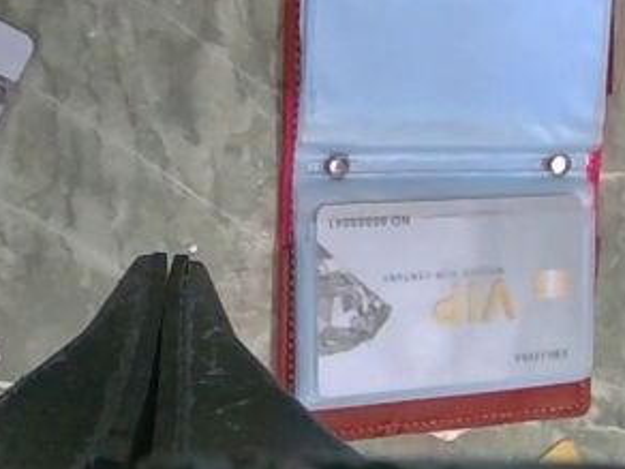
Weighing the spot at 527,388 against the spot at 257,99 for camera distance, the nearer is the spot at 257,99.
The actual distance between the spot at 187,392 and the spot at 379,22 is close to 7.1 inches.
The distance from the camera to the spot at 422,99 is 10.4 inches.
In the depth comparison of the spot at 608,298 and the spot at 88,442, the closer one is the spot at 88,442.
In camera coordinates, the spot at 187,392 has a depth of 3.6 inches.
The distance from the camera to the spot at 379,22 is 10.0 inches.
